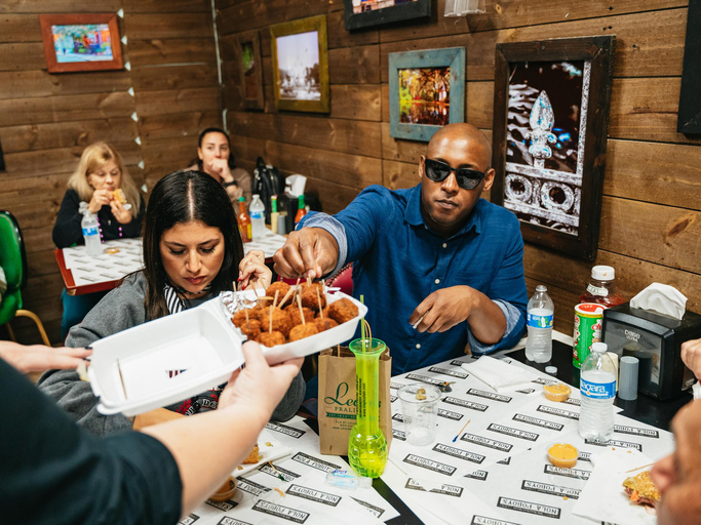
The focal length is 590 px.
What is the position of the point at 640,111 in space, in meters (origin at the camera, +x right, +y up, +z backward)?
(1.00, 0.52, -2.04)

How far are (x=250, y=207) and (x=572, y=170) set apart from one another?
7.53 feet

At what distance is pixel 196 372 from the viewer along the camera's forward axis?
126cm

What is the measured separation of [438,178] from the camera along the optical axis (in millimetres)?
2140

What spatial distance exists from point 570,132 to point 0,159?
4292 mm

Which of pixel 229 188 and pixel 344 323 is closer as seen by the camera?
pixel 344 323

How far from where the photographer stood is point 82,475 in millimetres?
677

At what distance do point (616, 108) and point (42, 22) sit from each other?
4.38 metres

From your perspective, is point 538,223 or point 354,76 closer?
point 538,223

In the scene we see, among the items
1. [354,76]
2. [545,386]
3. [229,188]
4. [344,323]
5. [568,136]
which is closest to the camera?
[344,323]

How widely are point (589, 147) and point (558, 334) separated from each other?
29.5 inches

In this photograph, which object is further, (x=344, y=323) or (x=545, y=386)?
(x=545, y=386)

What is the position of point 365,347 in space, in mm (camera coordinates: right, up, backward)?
(37, -204, -1409)

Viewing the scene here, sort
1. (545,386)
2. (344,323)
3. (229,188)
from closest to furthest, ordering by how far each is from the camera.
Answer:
(344,323) < (545,386) < (229,188)

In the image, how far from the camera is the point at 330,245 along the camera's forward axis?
189 centimetres

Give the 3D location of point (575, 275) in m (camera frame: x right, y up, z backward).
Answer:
(0.91, -0.05, -2.41)

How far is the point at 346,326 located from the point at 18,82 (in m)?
4.48

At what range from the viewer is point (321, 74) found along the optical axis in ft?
12.8

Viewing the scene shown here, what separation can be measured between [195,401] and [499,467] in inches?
34.9

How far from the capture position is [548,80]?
2.31 m

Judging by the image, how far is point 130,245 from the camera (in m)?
3.82

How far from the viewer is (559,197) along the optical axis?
7.78ft

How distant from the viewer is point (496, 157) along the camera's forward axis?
8.57 ft
